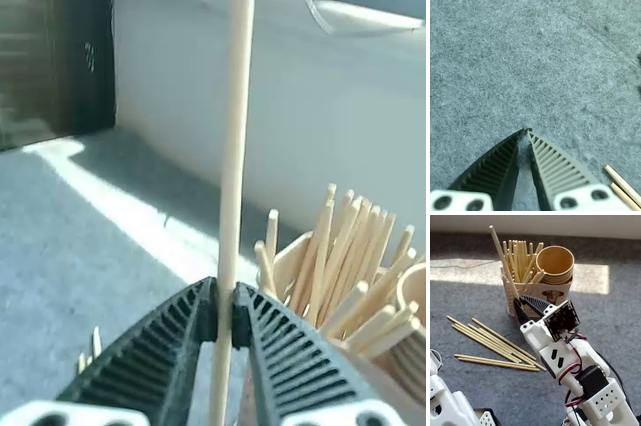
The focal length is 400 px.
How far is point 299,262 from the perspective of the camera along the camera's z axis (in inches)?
10.49

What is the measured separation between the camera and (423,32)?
0.345 m

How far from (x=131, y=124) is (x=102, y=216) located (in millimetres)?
262

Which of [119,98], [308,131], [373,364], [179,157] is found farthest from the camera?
[119,98]

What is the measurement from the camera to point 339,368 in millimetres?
86

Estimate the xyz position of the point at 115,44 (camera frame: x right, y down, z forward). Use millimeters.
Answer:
(-163, -285, 699)

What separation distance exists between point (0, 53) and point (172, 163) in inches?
11.45

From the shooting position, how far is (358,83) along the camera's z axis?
434 millimetres

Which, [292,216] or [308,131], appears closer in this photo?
[308,131]

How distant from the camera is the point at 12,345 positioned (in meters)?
0.366

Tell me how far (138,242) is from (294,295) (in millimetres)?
276

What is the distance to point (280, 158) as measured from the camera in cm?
54.3

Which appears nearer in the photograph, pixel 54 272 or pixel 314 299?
pixel 314 299

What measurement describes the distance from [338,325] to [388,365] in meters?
0.029

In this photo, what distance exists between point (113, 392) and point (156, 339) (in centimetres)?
1.7

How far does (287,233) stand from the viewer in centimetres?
54.9

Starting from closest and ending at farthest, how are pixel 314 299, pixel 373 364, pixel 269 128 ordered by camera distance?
pixel 373 364, pixel 314 299, pixel 269 128

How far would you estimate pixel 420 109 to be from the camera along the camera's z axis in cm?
39.8

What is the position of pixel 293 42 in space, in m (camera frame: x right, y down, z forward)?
(0.096, -0.204, 0.472)

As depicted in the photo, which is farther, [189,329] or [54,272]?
[54,272]

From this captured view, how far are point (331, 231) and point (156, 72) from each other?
49.0 cm

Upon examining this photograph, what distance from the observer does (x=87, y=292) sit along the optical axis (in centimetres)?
42.6

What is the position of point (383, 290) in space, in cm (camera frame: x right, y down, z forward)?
(10.6, 4.8, 24.1)
